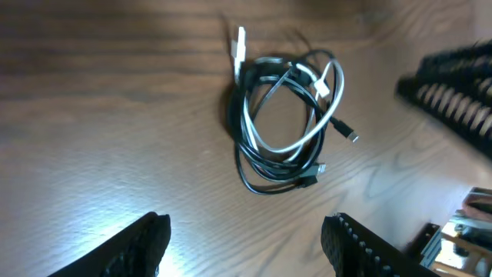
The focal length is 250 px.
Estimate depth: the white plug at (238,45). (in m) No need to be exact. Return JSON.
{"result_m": 0.23}
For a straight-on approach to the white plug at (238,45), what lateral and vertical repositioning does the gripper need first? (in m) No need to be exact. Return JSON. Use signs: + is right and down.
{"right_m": -0.01, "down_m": -0.05}
